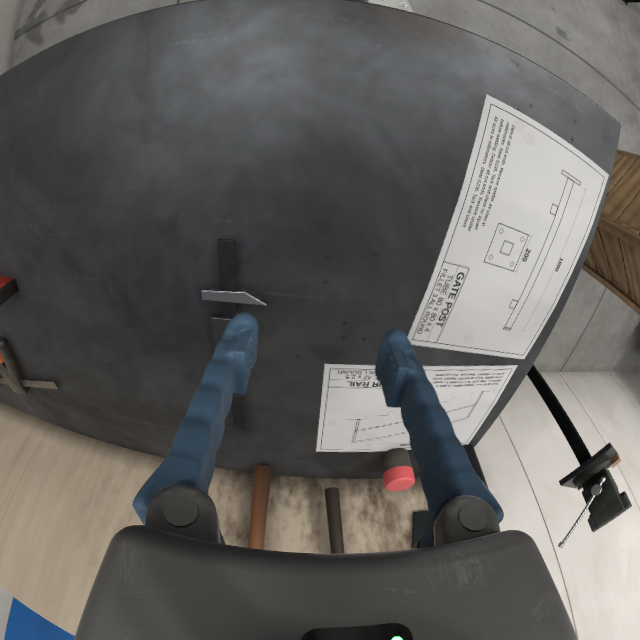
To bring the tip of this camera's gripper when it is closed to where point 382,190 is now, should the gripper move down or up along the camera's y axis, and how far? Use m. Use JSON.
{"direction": "up", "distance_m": 0.137}

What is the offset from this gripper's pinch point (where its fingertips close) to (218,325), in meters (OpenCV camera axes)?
(-0.115, -0.010, 0.152)

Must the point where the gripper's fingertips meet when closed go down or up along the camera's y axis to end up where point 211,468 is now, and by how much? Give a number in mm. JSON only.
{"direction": "down", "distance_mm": 35}

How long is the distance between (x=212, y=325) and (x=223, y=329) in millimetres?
14

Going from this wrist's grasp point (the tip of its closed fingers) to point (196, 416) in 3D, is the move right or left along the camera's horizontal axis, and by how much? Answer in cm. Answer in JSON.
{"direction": "left", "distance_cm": 4.2}

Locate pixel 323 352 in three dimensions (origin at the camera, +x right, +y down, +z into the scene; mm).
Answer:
(4, 40, 364)

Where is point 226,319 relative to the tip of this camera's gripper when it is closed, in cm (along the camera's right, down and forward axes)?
(-10.4, -1.7, 14.8)

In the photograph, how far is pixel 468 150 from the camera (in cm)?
23.1

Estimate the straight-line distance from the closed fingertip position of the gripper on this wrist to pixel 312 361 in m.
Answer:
0.199

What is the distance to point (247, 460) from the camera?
51.3cm

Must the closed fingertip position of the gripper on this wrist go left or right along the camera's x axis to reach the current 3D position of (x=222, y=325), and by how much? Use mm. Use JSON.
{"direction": "left", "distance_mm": 110}

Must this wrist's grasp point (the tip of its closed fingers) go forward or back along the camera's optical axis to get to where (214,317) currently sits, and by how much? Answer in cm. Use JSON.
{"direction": "forward", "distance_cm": 14.7}

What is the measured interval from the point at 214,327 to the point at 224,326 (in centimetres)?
1.3

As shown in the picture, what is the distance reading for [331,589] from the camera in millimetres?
38

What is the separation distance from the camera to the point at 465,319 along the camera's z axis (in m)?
0.338

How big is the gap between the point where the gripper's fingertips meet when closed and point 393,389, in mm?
52

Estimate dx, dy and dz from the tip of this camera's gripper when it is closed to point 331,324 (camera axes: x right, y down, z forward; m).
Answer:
(0.014, -0.011, 0.165)

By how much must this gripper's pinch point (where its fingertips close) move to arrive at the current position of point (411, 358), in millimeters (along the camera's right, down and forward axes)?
(50, 4, -21)

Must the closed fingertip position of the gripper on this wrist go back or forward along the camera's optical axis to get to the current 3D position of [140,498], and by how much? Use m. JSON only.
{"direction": "back", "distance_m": 0.117}

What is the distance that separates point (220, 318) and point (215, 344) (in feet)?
0.129
